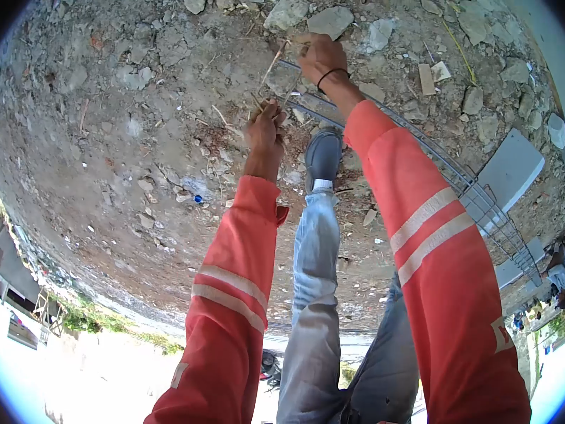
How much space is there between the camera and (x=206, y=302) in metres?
0.23

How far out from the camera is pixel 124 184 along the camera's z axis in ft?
2.90

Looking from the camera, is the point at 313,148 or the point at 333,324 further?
the point at 313,148

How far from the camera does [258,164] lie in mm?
339

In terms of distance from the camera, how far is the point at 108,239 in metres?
1.38

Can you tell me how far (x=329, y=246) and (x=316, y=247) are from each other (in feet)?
0.16

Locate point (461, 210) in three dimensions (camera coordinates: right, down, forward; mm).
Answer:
(191, -2, 173)

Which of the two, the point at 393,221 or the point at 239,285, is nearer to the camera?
the point at 393,221

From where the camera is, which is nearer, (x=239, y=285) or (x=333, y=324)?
(x=239, y=285)

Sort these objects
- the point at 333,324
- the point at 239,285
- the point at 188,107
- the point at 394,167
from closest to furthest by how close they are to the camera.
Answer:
the point at 394,167 < the point at 239,285 < the point at 333,324 < the point at 188,107

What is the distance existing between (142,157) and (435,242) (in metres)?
1.00

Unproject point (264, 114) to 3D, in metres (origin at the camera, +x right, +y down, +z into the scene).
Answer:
(-0.032, -0.178, 0.369)

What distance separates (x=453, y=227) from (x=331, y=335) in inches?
15.40

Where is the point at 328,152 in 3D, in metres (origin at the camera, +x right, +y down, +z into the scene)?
(0.141, -0.181, 0.637)

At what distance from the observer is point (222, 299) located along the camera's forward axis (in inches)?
9.64

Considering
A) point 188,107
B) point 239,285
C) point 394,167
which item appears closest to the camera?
point 394,167

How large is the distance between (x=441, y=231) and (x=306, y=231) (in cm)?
49.4

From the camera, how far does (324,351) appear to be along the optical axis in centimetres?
41.5

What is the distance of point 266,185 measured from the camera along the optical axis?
333 mm

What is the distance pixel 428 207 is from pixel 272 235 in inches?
8.41

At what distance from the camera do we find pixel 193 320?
0.798 ft

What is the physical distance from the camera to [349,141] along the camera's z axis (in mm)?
285

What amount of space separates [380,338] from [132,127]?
110.0cm
